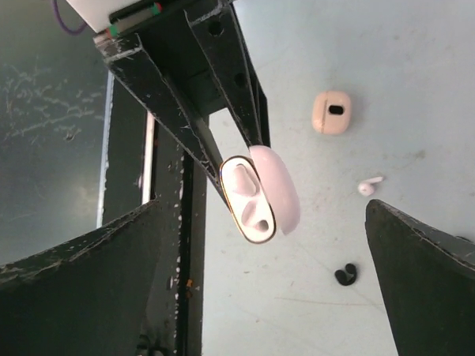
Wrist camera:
Starting from the middle of the photo, should the arm slide right or left to touch the white earbud at (366,186)? -> Right.
A card covers exactly one half of the image, right or left. Which half must it be if the white earbud at (366,186) is hidden? -> Right.
To push the black earbud at (347,276) toward the gripper, which side of it should your hand go on, left or right, as seen from the camera? -> Right.
